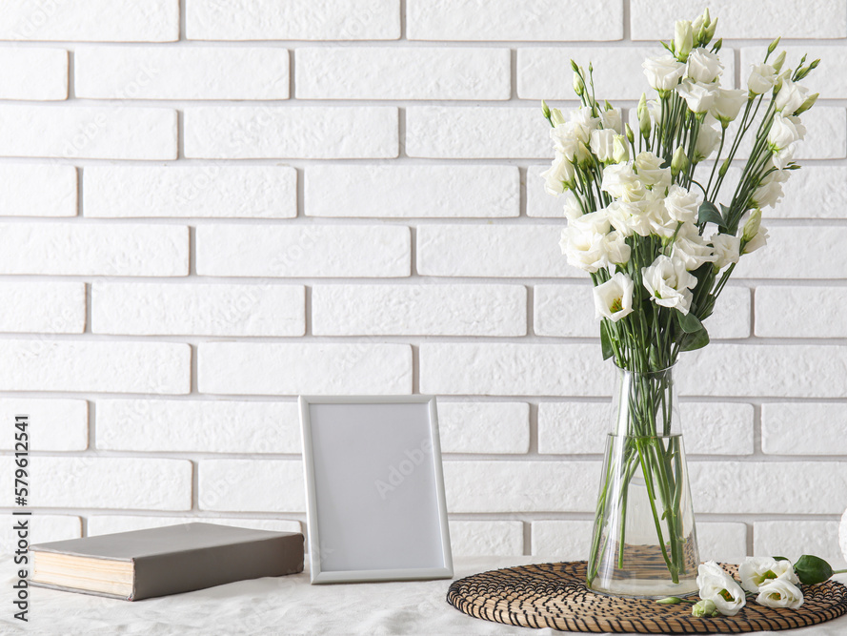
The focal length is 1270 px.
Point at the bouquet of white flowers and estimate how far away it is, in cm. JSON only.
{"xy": [671, 220], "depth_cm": 125.9}
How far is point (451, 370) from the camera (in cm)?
166.4
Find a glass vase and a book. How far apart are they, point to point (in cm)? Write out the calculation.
Glass vase: at (643, 497), depth ≈ 131.5 cm
Book: at (165, 560), depth ≈ 134.1 cm
Gap across the image ≈ 50.7 cm
Depth gap = 134.1 − 131.5 = 2.6 cm
Distance = √(gap across the image² + depth gap²) = √(50.7² + 2.6²) = 50.8 cm
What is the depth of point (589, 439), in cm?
165.4
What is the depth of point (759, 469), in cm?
164.3
